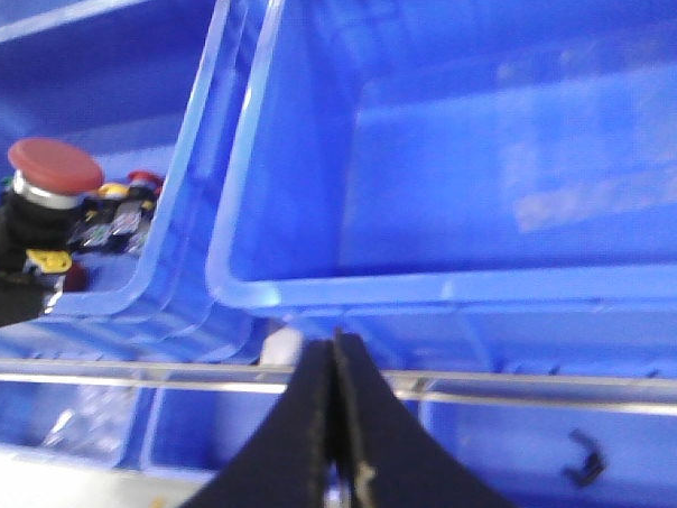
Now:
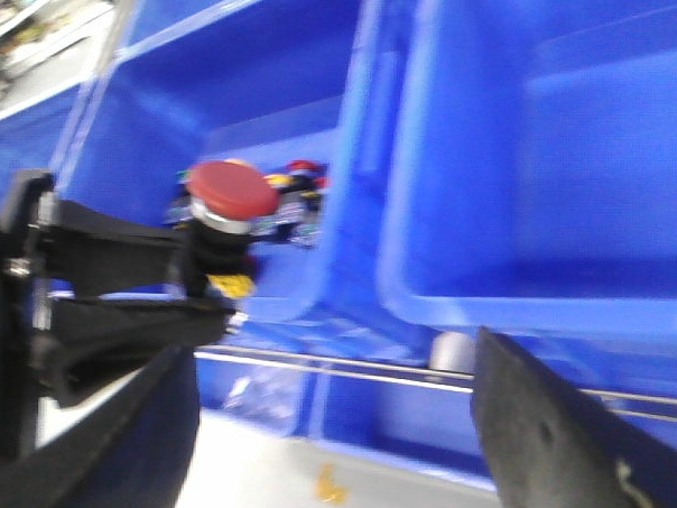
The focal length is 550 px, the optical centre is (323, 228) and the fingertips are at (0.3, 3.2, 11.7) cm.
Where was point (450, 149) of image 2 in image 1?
[281, 157]
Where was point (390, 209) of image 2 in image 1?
[221, 204]
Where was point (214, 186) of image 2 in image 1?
[36, 159]
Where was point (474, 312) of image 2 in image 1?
[289, 292]
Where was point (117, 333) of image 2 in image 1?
out of view
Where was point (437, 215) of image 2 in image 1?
[267, 217]
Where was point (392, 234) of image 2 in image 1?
[222, 227]
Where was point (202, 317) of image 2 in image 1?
[15, 291]
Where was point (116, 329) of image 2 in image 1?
out of view
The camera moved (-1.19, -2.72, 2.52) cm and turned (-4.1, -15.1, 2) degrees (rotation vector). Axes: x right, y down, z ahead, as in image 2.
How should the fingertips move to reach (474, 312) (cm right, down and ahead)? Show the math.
Same point in image 1: (289, 292)
Lens distortion: small
Without the rotation = (289, 292) rotated by (4.1, 15.1, -2) degrees = (437, 252)
Disparity in y = 252 - 312 = -60 px
Pixels from centre = 252 - 228 = 24 px
Depth = (focal length * move down - pixels from centre * move ahead) / disparity = (550 * (-2.72) - 24 * 2.52) / (-60) = (-1496 - 60.48) / (-60) = -1556.48 / (-60) = 25.9 cm
Right of the camera = (x - centre x) * depth / focal length = (474 - 323) * 25.9 / 550 = 7.1 cm
Down from the camera = (y - centre y) * depth / focal length = (312 - 228) * 25.9 / 550 = 4.0 cm
From the fingertips = (right, down, depth) - fingertips = (7.1, 4.0, 25.9) - (0.3, 3.2, 11.7) = (6.8, 0.8, 14.2) cm
Would the fingertips close on that exact spot? no
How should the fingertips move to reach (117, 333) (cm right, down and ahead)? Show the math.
Same point in image 1: out of view, so can't triangulate
Estimated depth ≈ 22.7 cm
Right of the camera = (x - centre x) * depth / focal length = (117 - 323) * 22.7 / 550 = -8.5 cm
Down from the camera = (y - centre y) * depth / focal length = (333 - 228) * 22.7 / 550 = 4.3 cm
From the fingertips = (right, down, depth) - fingertips = (-8.5, 4.3, 22.7) - (0.3, 3.2, 11.7) = (-8.8, 1.1, 11.0) cm
Would the fingertips close on that exact spot? no
